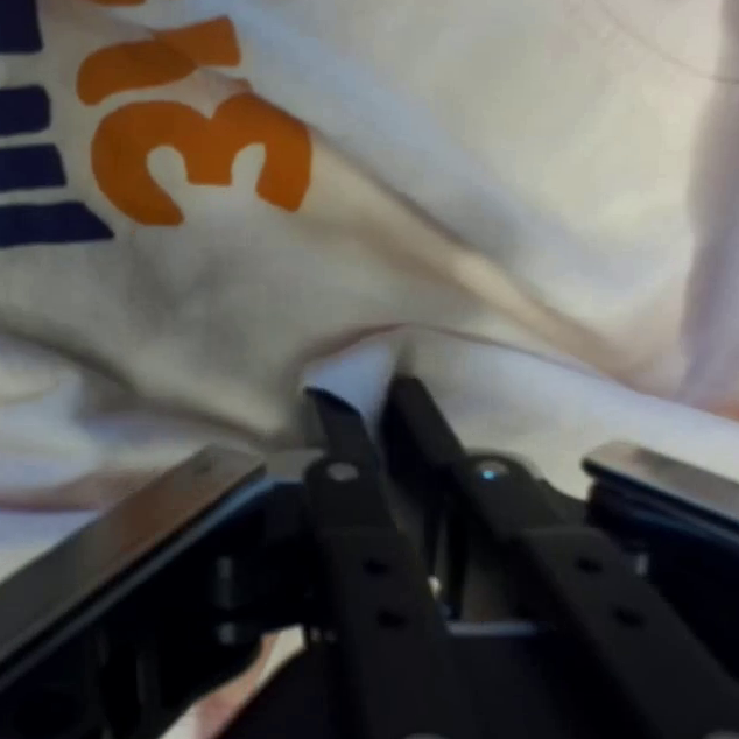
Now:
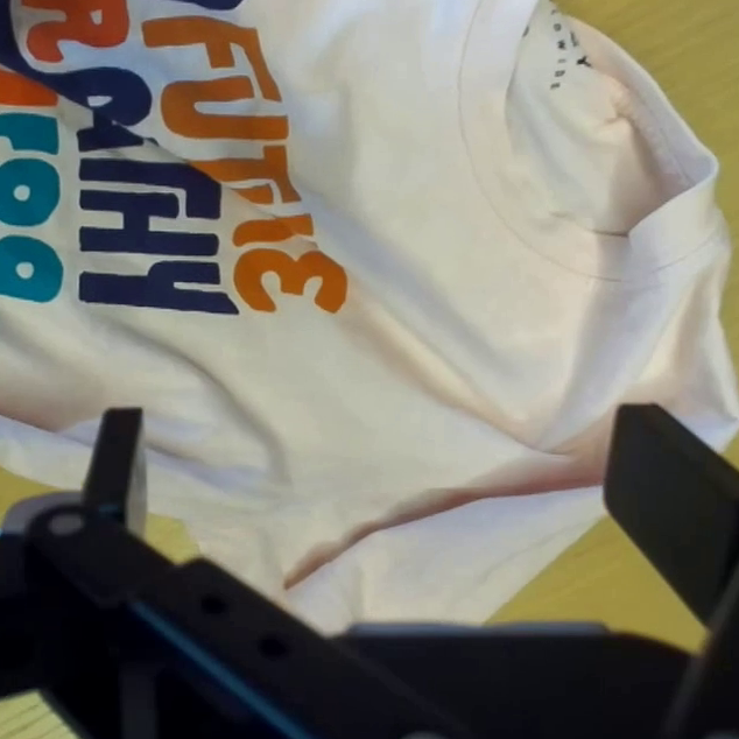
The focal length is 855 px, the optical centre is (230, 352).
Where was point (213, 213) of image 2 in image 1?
[28, 41]
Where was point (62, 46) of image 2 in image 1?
out of view
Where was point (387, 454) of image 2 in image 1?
hidden
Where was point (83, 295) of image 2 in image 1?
out of view
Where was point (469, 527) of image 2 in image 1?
hidden
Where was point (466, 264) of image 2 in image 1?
[524, 85]
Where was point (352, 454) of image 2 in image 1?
hidden
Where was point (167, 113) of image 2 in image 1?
out of view
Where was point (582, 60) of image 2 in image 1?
out of view
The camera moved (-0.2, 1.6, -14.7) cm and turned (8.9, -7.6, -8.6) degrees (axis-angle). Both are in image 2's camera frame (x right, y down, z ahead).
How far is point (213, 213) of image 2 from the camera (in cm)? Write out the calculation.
In image 1: (28, 41)
Lens distortion: small
Corrected for the turn = (28, 41) rotated by (-8.9, 7.6, 8.6) degrees = (187, 172)
Shift in y = 172 - 213 = -41 px
Pixels from centre = 172 - 352 = -180 px
Depth = (focal length × move down - pixels from centre × move ahead) / shift = (855 × 1.6 - (-180) × (-14.7)) / (-41) = (1368 - 2646) / (-41) = -1278 / (-41) = 31.2 cm
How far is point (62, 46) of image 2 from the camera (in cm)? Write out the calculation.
In image 1: out of view, so can't triangulate
Estimated depth ≈ 28.1 cm
